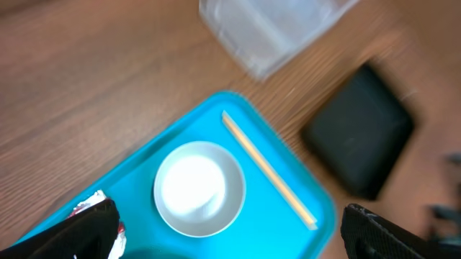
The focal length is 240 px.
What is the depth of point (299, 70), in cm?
48.5
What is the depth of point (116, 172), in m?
0.309
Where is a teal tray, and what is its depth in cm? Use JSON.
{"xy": [268, 234], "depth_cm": 36.9}
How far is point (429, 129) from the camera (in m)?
0.587
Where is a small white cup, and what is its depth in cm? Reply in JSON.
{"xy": [199, 184], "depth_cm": 34.2}
